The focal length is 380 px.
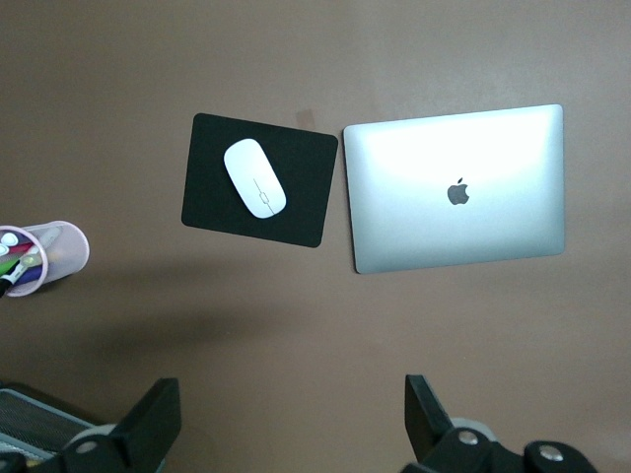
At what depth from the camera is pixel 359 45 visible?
52.0 cm

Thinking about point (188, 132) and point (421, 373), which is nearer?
point (188, 132)

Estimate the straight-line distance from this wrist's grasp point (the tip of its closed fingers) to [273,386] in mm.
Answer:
464

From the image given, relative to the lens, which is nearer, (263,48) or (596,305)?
(263,48)

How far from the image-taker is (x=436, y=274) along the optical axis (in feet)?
1.849

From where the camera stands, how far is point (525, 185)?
53.8 centimetres

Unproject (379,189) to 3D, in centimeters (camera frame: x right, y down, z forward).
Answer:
(8.5, -7.2, 54.1)

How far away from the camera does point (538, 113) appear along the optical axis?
524 millimetres

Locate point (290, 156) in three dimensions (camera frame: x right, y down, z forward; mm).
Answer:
(-40, -120, 542)

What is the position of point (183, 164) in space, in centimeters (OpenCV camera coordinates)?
(-19.3, -11.0, 54.6)

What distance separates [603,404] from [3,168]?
3.189 feet

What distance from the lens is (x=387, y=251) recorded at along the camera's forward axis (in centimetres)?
55.4

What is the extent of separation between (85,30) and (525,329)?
766 millimetres

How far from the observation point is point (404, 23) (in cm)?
51.4

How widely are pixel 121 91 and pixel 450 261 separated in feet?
1.729

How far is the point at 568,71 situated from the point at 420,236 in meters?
0.301

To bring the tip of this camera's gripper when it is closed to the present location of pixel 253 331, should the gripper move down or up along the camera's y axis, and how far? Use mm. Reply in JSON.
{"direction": "down", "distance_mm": 76}

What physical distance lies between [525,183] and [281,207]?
347 millimetres

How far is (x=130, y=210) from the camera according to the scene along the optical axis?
557 mm

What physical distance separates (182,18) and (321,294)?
0.432 metres

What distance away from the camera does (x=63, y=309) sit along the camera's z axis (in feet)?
1.908

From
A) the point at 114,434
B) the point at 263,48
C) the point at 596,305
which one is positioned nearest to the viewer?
the point at 114,434

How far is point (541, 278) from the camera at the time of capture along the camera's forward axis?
56.2 centimetres

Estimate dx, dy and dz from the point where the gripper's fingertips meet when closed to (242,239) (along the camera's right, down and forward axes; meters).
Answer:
(-0.102, -0.064, 0.397)

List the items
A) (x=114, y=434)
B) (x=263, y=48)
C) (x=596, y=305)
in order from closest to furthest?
(x=114, y=434) → (x=263, y=48) → (x=596, y=305)

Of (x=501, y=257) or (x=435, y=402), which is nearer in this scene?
(x=435, y=402)

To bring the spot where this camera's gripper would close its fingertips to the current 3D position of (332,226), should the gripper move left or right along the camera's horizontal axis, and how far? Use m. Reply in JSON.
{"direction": "right", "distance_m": 0.031}
